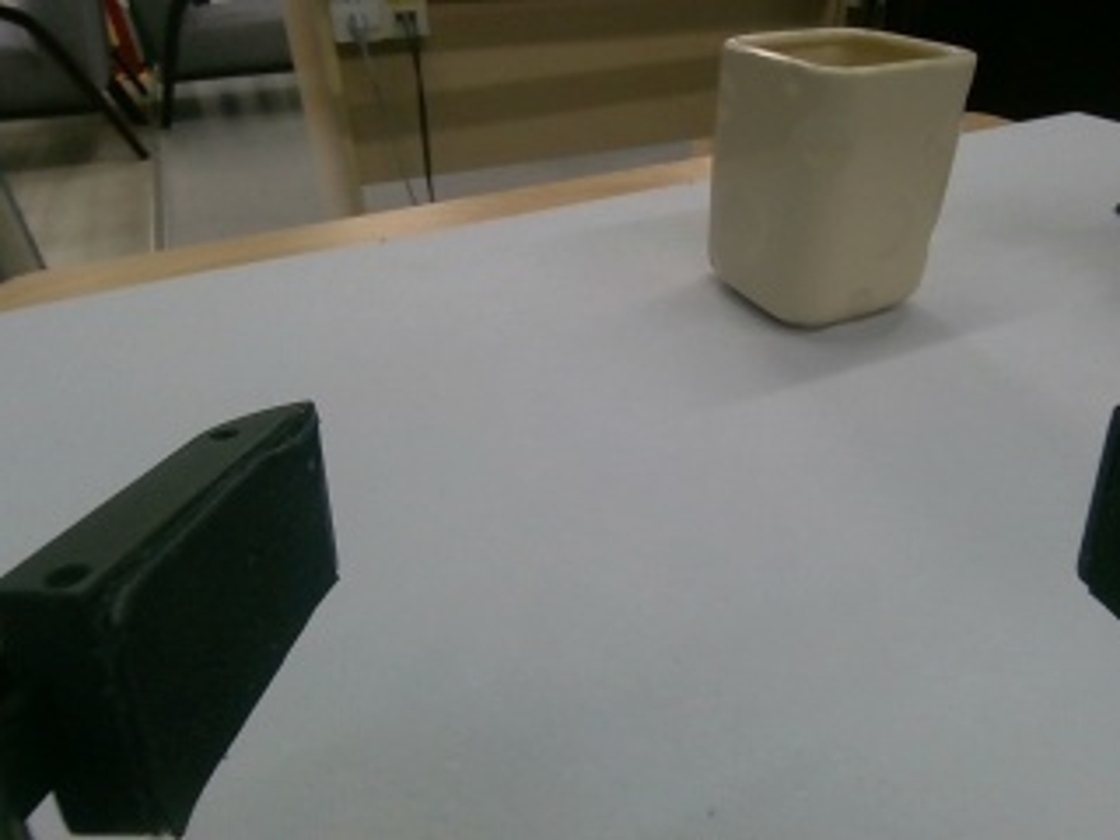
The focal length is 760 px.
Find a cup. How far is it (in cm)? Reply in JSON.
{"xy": [841, 96], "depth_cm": 27.2}
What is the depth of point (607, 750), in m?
0.176
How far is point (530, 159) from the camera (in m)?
1.664
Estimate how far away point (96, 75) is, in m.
2.880
